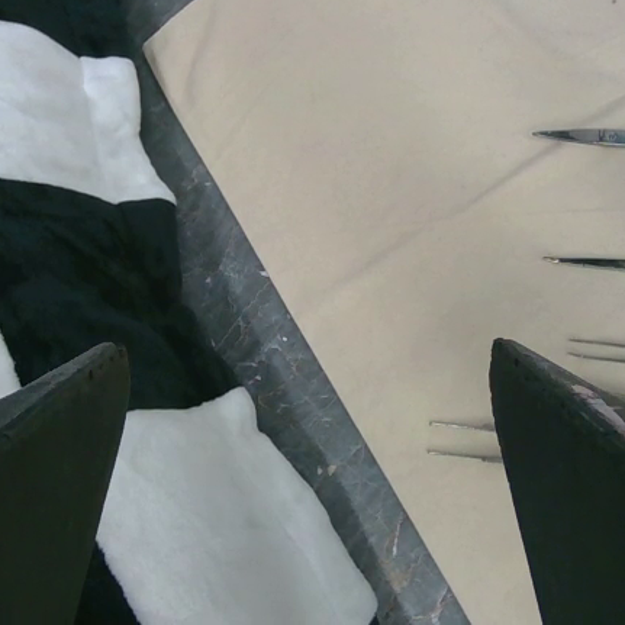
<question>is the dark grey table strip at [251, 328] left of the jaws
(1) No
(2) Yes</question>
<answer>(2) Yes</answer>
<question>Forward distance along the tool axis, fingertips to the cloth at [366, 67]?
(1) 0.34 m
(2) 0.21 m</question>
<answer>(1) 0.34 m</answer>
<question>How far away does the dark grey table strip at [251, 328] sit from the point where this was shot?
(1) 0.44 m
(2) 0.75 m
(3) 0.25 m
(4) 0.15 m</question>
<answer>(1) 0.44 m</answer>
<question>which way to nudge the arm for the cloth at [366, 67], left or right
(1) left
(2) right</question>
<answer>(2) right</answer>
